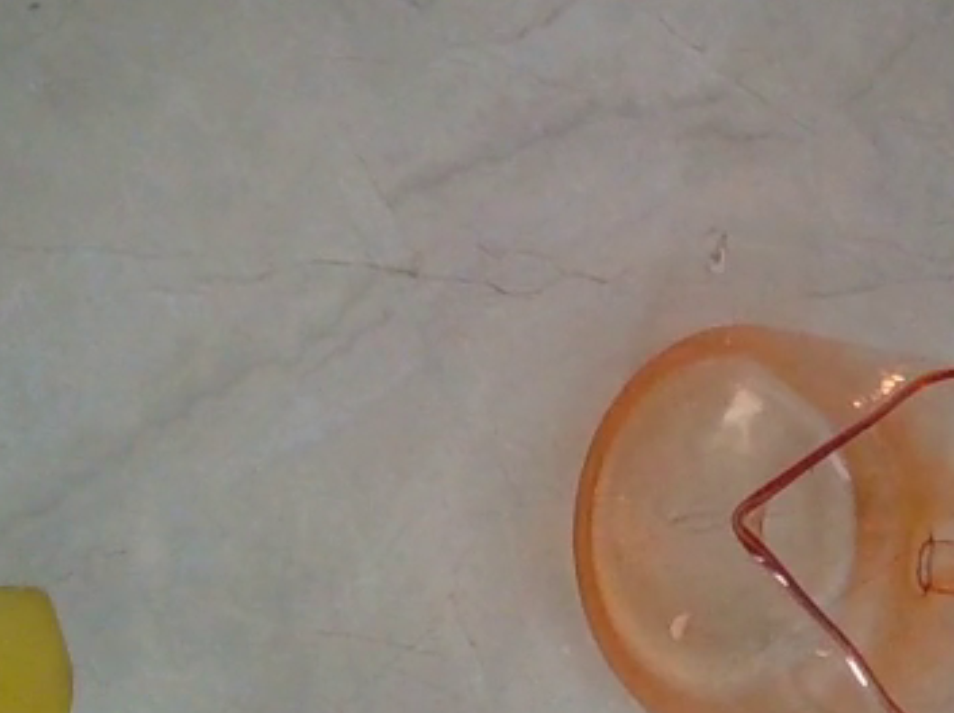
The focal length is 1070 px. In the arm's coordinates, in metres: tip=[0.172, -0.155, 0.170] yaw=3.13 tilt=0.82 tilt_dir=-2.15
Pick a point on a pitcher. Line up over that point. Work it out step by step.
Pitcher: pixel (839, 538)
Going straight down, the gripper lands at: (225, 546)
Offset right in the picture ≈ 0.166 m
Offset up in the picture ≈ -0.003 m
Picture right, in the arm's axes = (cos(yaw), sin(yaw)) = (cos(3.13), sin(3.13)) = (-1.000, 0.012)
Picture up, in the arm's axes = (-sin(yaw), cos(yaw)) = (-0.012, -1.000)
Move = offset right · picture right + offset up · picture up = 0.166 · (-1.000, 0.012) + (-0.003) · (-0.012, -1.000) = (-0.166, 0.005) m
Goal = tip + move = (0.172, -0.155) + (-0.166, 0.005) = (0.006, -0.150) m
Distance to move = √((-0.166)² + 0.005²) = 0.166 m
Already lined up (within 0.02 m)? 0.166 ≥ 0.02, so no
